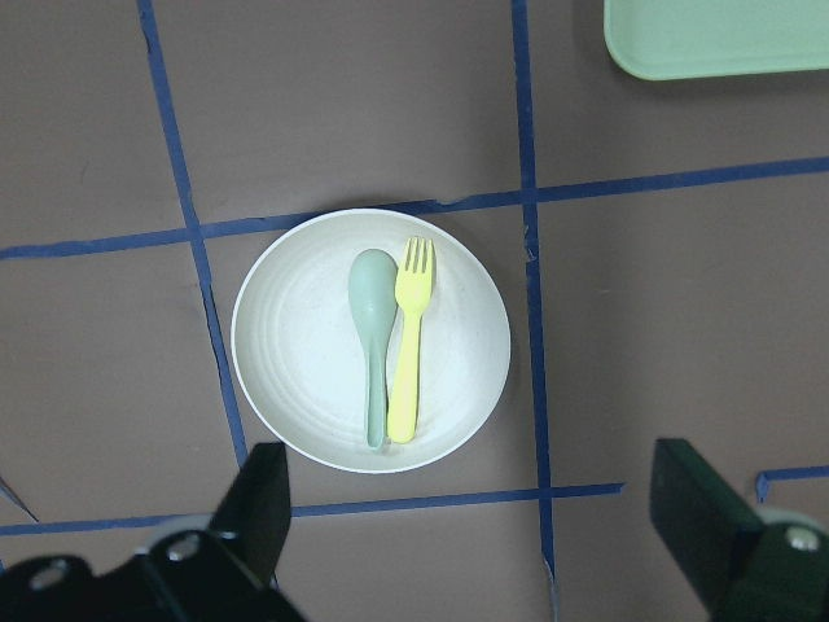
Q1. Does the plate at 294,342 surpass 10 cm in width? Write 1 for yes and 0 for no.
A1. 1

Q2. Checking: how far is the plate at 294,342 from my camera right now? Reply in plain English.
A2. The plate at 294,342 sits about 45.8 cm away.

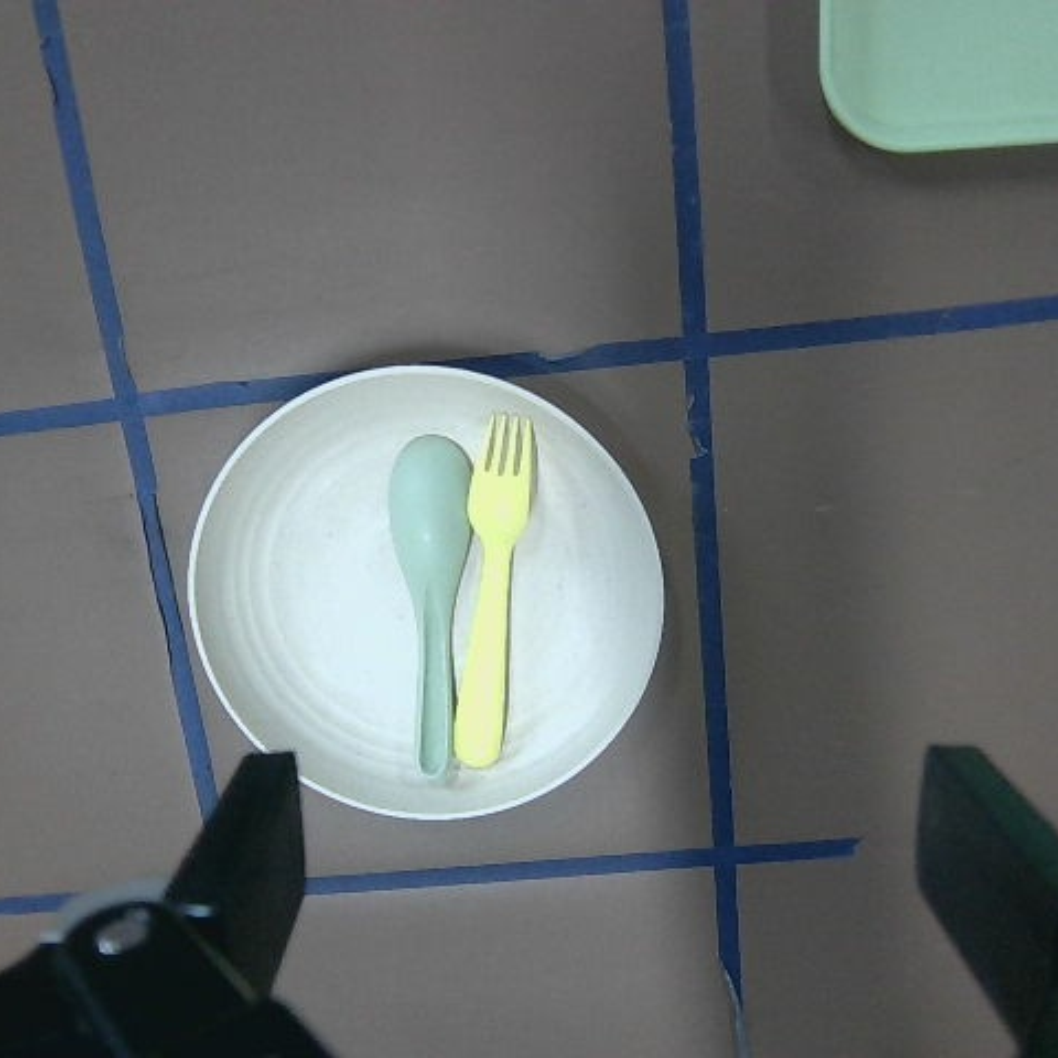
Q3. Checking: how far is the plate at 298,596 from my camera right now? Reply in plain English.
A3. The plate at 298,596 sits about 45.8 cm away.

